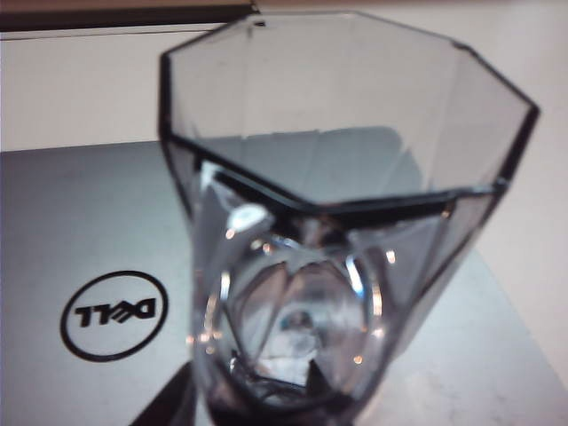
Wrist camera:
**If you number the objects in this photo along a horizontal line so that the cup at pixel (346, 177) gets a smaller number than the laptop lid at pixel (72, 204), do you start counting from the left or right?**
right

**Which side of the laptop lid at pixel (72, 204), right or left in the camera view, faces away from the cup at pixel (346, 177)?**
left

